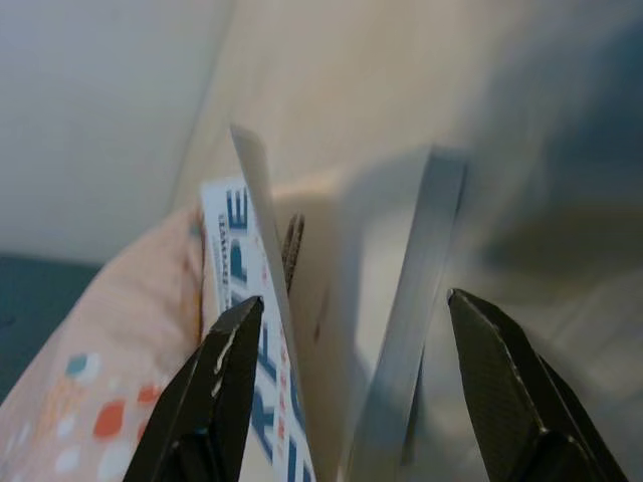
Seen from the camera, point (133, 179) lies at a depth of 0.909 metres.
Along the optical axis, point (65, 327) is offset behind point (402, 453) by 0.363 metres.
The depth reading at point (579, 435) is 0.066 metres.
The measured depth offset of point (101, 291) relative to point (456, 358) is 0.392 metres.
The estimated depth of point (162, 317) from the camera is 0.454 metres.
